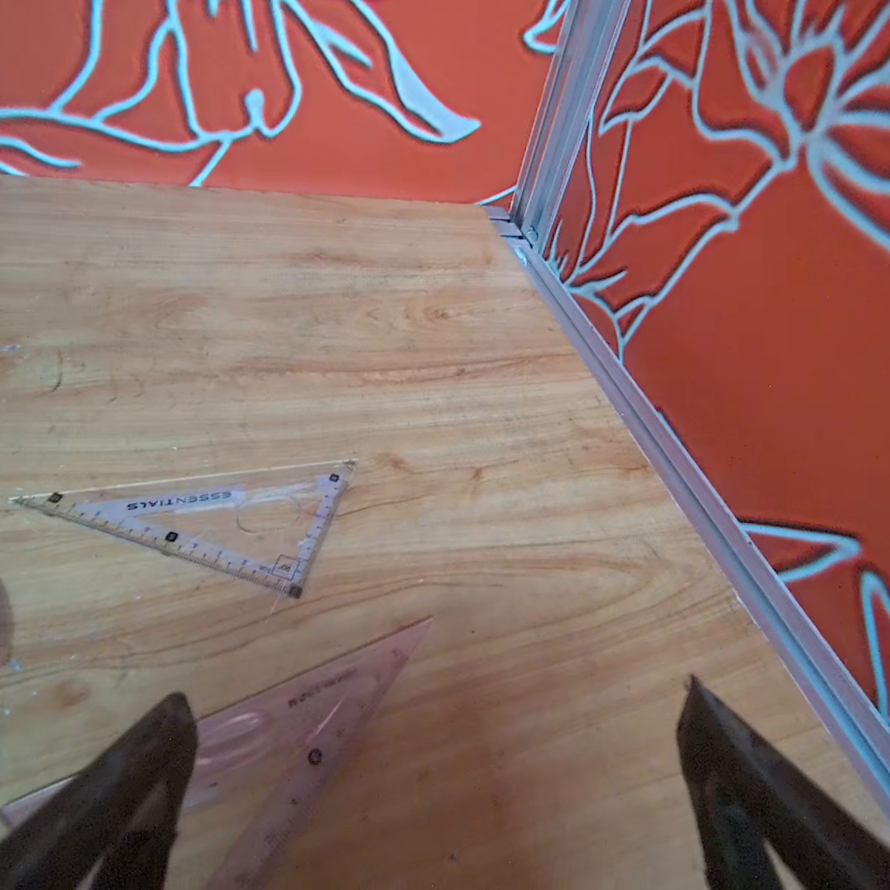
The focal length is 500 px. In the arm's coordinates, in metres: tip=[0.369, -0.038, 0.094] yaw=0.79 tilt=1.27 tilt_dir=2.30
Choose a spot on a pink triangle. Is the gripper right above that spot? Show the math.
Pink triangle: pixel (297, 740)
Going straight down, the gripper lands at: (390, 814)
Error right in the picture: about -0.031 m
Error up in the picture: about 0.016 m
Picture right, in the arm's axes = (cos(yaw), sin(yaw)) = (cos(0.79), sin(0.79)) = (0.704, 0.710)
Picture up, in the arm's axes = (-sin(yaw), cos(yaw)) = (-0.710, 0.704)
Move = error right * picture right + error up * picture up = -0.031 * (0.704, 0.710) + 0.016 * (-0.710, 0.704) = (-0.033, -0.011) m
Goal = tip + move = (0.369, -0.038) + (-0.033, -0.011) = (0.336, -0.049) m
Length of the move = sqrt((-0.033)^2 + (-0.011)^2) = 0.035 m
Lined up (within 0.02 m)? 0.035 >= 0.02, so no
